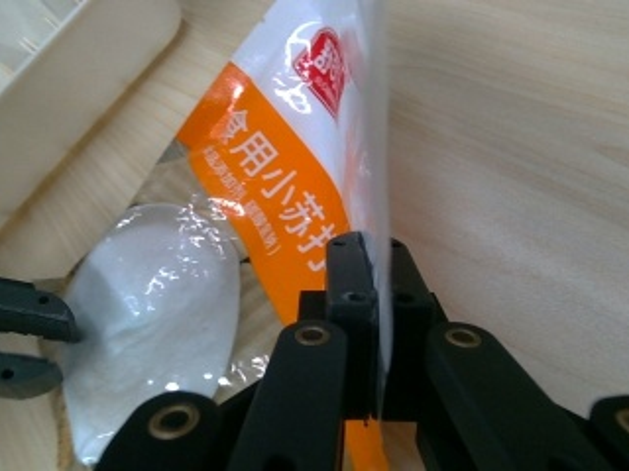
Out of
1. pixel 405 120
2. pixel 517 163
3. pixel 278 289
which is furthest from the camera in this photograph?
pixel 405 120

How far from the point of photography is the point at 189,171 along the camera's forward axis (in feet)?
0.52

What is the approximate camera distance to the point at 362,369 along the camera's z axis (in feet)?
0.25

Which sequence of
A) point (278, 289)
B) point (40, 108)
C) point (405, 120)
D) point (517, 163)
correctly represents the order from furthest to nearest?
1. point (40, 108)
2. point (405, 120)
3. point (517, 163)
4. point (278, 289)

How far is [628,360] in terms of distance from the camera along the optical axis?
10.9 cm

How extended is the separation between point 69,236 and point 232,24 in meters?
0.15

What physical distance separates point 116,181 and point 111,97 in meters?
0.06

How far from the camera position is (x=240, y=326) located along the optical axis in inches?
4.98

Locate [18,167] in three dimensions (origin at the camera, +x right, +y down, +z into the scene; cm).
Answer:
(-16.2, -3.7, 23.4)

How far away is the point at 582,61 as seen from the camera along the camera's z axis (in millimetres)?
146

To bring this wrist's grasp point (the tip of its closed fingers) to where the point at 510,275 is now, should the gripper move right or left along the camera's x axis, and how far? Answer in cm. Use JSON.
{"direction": "right", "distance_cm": 4.9}

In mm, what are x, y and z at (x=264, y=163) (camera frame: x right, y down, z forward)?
(-17, -24, 146)

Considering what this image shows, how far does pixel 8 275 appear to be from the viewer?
238 mm

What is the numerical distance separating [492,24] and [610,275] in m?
0.11

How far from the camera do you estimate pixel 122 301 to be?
0.15 meters

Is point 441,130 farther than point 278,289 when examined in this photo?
Yes

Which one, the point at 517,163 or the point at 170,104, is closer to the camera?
the point at 517,163

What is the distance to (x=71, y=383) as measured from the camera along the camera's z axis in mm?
153

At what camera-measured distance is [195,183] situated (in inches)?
6.09

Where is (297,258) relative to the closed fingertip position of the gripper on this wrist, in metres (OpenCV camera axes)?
(-0.015, 0.000, 0.002)

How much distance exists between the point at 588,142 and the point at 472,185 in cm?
3.7

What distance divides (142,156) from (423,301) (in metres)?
0.20

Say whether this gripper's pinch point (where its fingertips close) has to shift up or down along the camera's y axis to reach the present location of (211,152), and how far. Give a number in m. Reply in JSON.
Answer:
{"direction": "up", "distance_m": 0.036}

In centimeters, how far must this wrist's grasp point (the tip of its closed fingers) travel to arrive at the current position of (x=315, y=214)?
1.6

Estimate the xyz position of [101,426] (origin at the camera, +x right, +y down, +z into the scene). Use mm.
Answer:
(-64, 57, 128)

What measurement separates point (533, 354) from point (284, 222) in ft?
0.27

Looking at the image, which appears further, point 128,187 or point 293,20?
point 128,187
